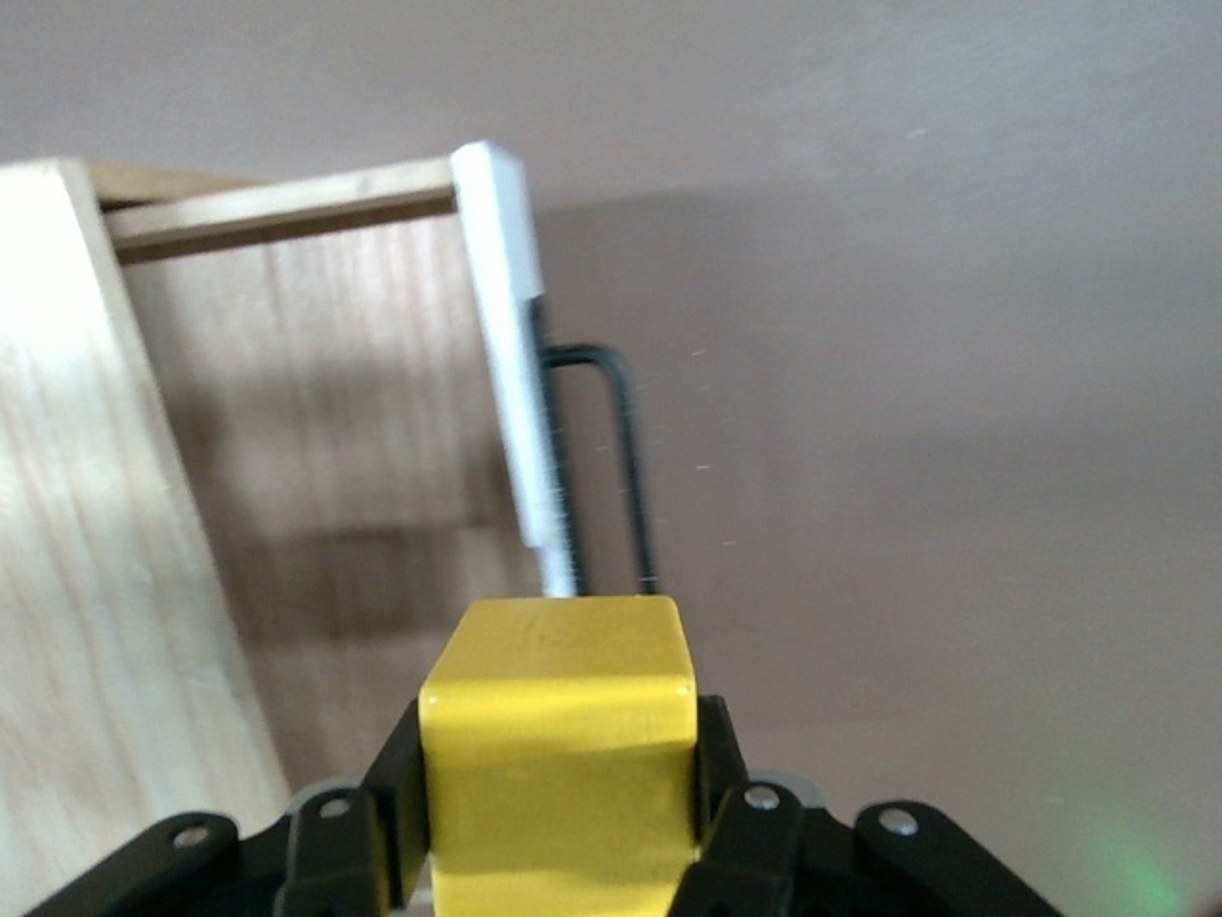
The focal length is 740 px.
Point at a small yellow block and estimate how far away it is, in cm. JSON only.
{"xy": [558, 702], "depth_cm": 12.4}
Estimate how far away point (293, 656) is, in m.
0.35
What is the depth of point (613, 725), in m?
0.12
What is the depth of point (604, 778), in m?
0.13
